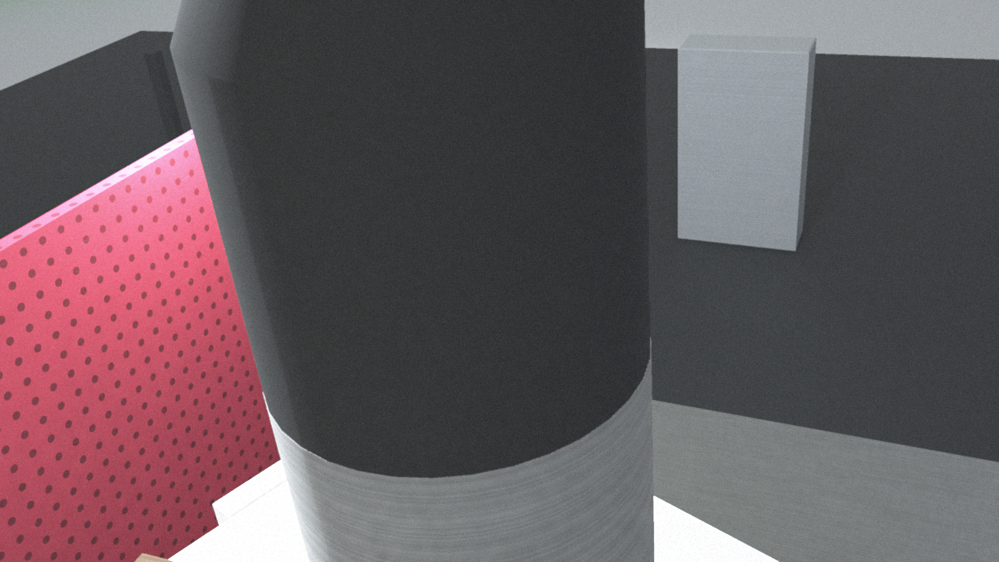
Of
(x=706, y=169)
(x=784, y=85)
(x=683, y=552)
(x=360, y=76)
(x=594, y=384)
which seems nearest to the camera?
(x=360, y=76)

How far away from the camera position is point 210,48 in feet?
0.51

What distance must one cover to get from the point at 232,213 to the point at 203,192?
990 millimetres

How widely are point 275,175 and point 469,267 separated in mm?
35

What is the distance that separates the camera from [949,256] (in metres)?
2.87

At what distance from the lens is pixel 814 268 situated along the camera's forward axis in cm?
288.6

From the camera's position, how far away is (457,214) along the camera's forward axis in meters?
0.15

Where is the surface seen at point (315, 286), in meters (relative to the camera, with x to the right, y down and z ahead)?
(-0.032, 0.001, 0.165)

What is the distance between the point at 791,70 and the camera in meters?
2.71

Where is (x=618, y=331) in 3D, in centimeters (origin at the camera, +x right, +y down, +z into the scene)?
(2.3, 1.0, 18.5)

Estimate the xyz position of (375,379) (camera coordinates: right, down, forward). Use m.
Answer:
(-0.022, 0.018, 0.171)

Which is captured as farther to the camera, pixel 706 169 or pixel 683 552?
pixel 706 169

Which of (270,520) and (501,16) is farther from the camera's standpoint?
(270,520)

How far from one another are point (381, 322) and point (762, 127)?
281.4cm

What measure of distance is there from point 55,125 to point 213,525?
13.449 ft

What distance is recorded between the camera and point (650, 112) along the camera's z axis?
13.524 feet

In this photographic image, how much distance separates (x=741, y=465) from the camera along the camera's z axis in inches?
39.65

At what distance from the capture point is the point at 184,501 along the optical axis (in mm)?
1149

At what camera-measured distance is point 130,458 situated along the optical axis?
3.467 feet

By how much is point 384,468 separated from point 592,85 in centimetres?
8.1

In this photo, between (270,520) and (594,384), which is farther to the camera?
(270,520)

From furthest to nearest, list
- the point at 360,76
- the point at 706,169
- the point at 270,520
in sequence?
the point at 706,169 → the point at 270,520 → the point at 360,76

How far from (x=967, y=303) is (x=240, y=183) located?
2.83 metres
